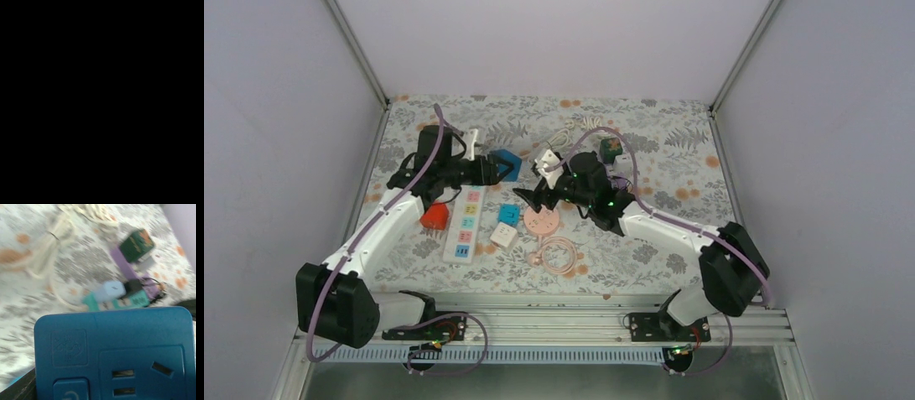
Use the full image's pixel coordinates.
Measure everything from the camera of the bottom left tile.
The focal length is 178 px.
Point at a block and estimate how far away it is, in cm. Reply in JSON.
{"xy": [117, 351], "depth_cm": 6.2}
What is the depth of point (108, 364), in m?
0.062
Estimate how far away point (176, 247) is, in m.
0.703
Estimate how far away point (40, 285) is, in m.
0.319
